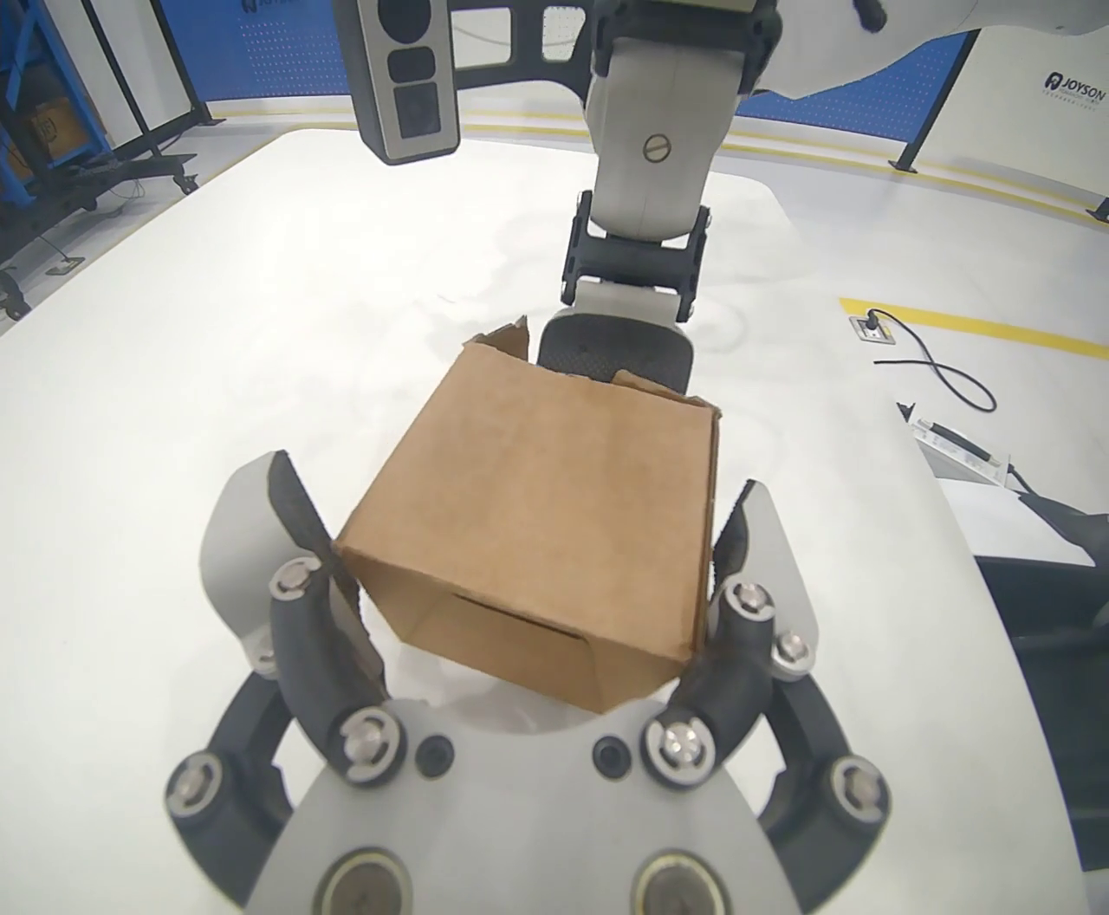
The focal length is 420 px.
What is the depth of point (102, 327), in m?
0.257
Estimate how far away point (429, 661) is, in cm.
15.0
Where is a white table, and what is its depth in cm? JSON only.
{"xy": [167, 391], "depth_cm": 22.6}
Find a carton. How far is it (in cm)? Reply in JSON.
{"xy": [556, 509], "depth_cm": 9.4}
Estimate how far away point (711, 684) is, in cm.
6.9
